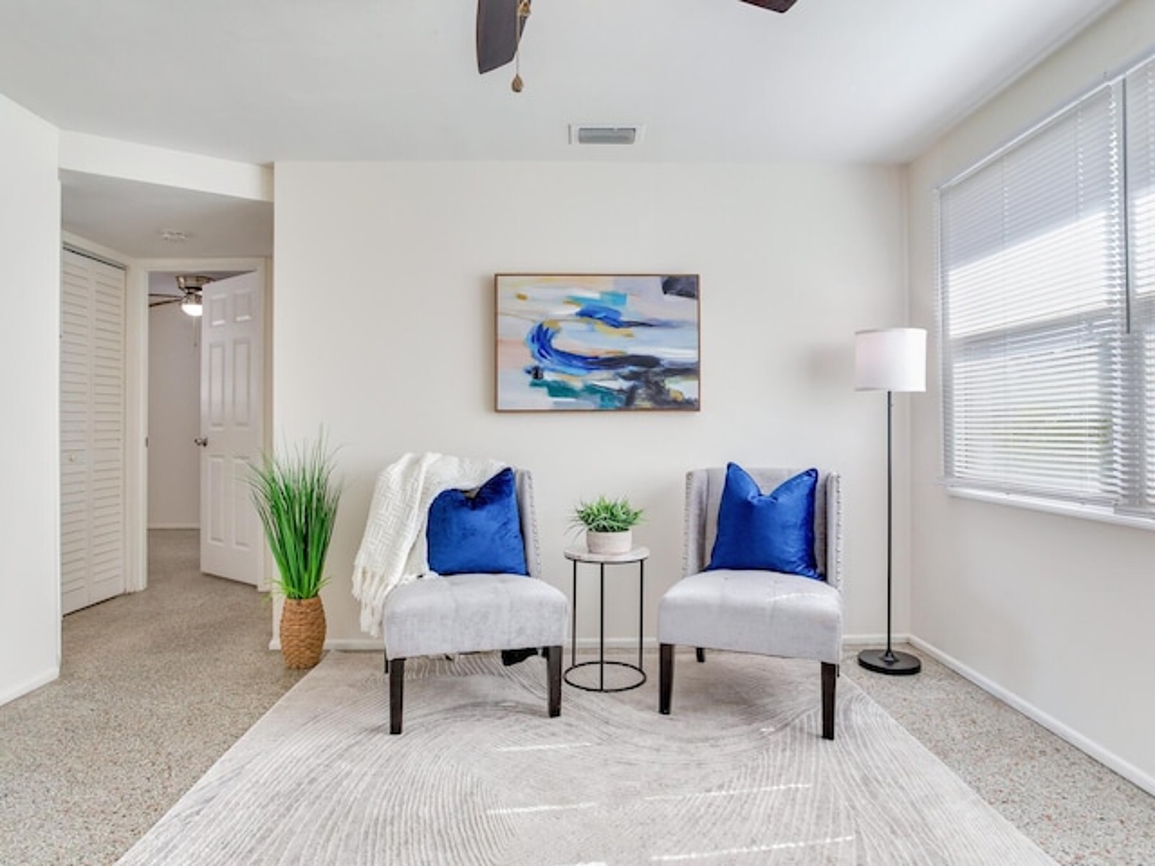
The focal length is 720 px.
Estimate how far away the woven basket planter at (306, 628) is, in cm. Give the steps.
Opposite edges: (301, 599), (305, 670)
Physical size: about 31.1 cm
Size in the image = sqrt((305 - 301)^2 + (670 - 599)^2) = 71 px
Distance from the camera = focal length * physical size / size in the image = 720 * 31.1 / 71 = 315.4 cm
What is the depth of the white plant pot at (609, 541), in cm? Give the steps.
Opposite edges: (585, 544), (632, 542)
Physical size: about 19.2 cm
Size in the image = sqrt((632 - 585)^2 + (544 - 542)^2) = 47 px
Distance from the camera = focal length * physical size / size in the image = 720 * 19.2 / 47 = 294.1 cm
